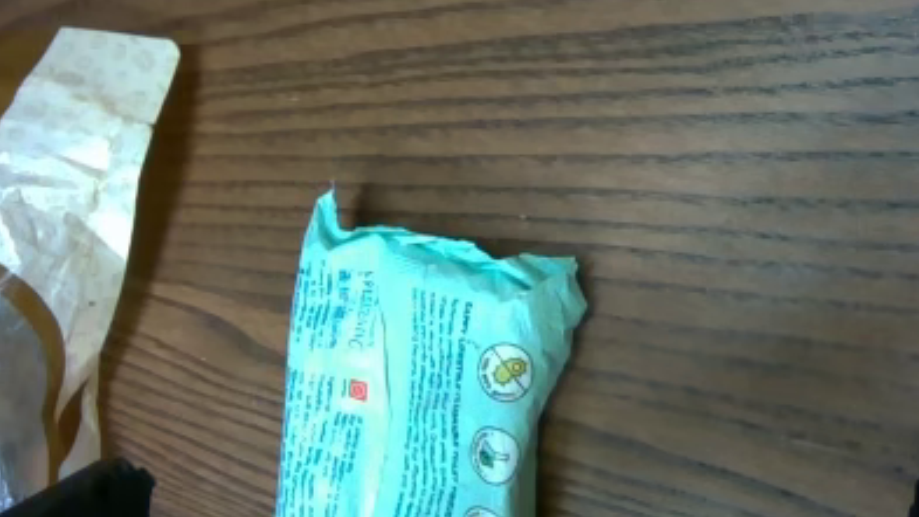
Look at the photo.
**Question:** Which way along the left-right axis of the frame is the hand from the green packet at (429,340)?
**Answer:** right

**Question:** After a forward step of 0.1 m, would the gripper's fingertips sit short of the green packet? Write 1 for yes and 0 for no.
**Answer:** 0

